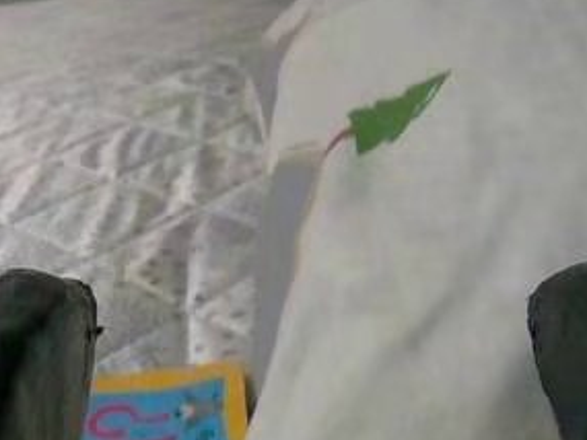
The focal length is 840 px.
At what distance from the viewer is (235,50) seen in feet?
3.130

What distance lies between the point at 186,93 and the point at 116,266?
33.6 cm

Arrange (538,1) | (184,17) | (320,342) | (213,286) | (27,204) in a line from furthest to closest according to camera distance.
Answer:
1. (184,17)
2. (27,204)
3. (213,286)
4. (538,1)
5. (320,342)

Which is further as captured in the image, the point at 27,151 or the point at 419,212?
the point at 27,151

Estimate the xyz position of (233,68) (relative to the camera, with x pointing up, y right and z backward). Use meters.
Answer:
(0.160, -0.065, -0.898)

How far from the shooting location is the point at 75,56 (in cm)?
103.5

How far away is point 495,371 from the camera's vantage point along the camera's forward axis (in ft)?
0.716

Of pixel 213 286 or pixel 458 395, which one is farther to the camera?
pixel 213 286

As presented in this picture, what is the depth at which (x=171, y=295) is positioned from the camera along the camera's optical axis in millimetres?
504

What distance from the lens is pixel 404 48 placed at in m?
0.367

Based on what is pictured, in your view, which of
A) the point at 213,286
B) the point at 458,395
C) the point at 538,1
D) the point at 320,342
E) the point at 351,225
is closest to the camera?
the point at 458,395

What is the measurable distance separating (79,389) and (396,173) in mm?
207

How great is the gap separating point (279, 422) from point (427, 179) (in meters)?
0.095

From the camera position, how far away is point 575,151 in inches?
10.09

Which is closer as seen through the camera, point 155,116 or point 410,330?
point 410,330

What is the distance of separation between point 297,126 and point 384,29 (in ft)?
0.197

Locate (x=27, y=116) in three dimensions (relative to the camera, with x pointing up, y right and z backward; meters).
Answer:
(0.104, -0.270, -0.843)

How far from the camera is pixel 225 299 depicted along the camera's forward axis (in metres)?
0.494

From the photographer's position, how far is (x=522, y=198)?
25.1 centimetres

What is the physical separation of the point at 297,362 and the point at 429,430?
0.162ft

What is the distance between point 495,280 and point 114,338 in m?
0.285

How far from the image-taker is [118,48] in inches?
40.77

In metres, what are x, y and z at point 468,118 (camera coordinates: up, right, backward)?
(0.035, 0.060, -0.295)
